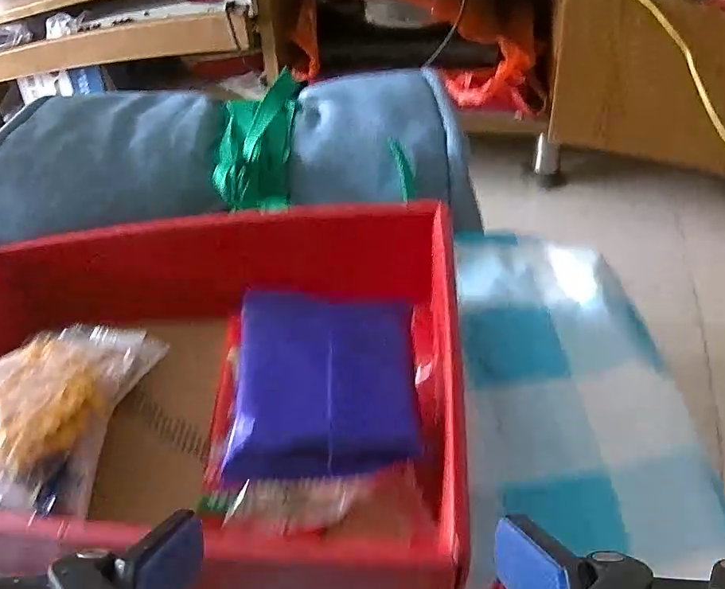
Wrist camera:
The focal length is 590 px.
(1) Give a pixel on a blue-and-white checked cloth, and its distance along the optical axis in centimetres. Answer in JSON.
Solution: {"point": [582, 406], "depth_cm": 28}
